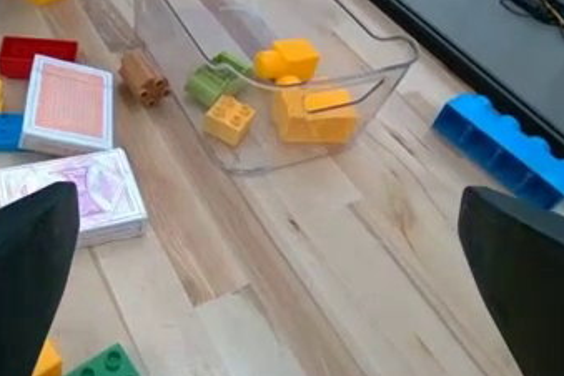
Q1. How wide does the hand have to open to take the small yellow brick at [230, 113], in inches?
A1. 1.3

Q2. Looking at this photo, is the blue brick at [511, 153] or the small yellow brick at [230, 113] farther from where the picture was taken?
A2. blue brick

